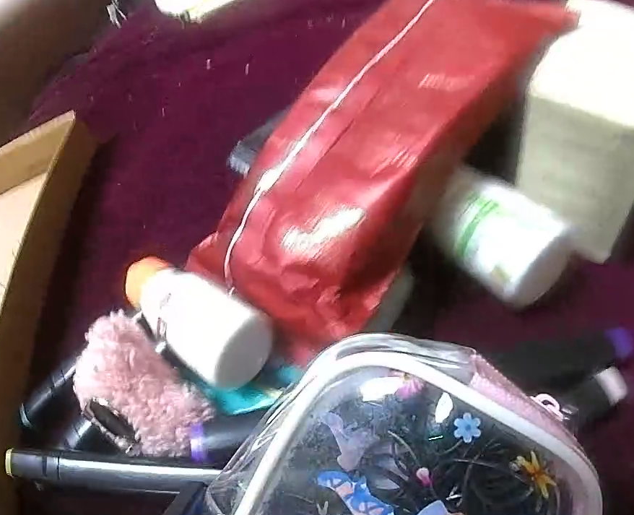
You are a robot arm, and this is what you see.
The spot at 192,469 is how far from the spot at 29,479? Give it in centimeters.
Around 8.6 centimeters.
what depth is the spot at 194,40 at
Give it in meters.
Around 0.388 meters.
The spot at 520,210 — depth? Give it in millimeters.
Around 140 millimeters.
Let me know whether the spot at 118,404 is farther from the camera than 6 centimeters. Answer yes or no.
Yes.
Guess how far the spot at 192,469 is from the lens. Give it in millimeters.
Around 129 millimeters.
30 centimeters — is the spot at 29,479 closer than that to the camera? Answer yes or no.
Yes.
